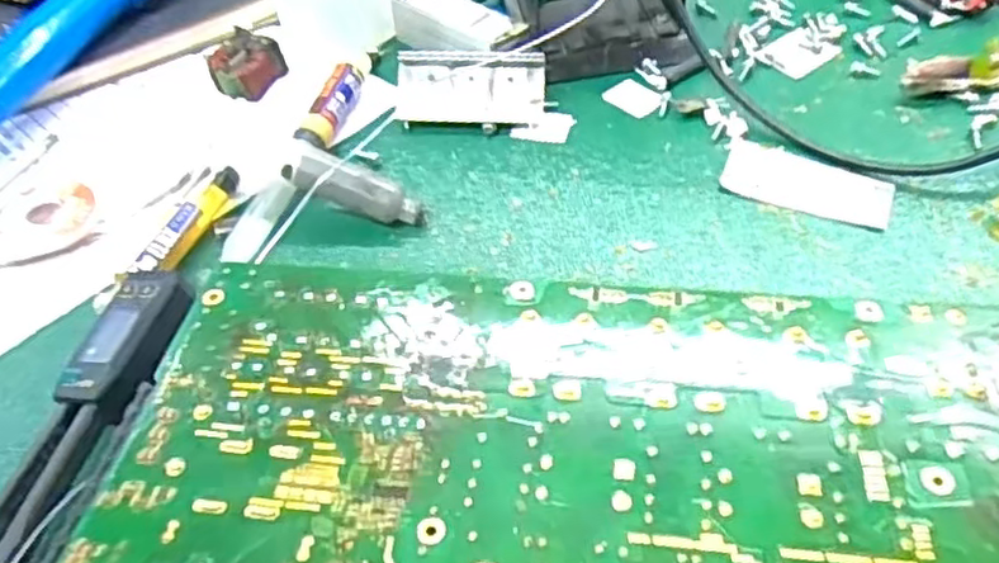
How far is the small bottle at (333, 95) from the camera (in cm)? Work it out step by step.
Endpoints: (364, 53), (311, 144)
True span: about 5.1 cm
Apparent span = sqrt((364 - 311)^2 + (144 - 53)^2) = 105 px
Focal length: about 850 px
Depth = focal length * true span / apparent span = 850 * 5.1 / 105 = 41.3 cm
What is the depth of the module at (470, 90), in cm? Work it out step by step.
Endpoints: (397, 90), (545, 92)
True span: about 7.2 cm
Apparent span = sqrt((545 - 397)^2 + (92 - 90)^2) = 148 px
Depth = focal length * true span / apparent span = 850 * 7.2 / 148 = 41.4 cm
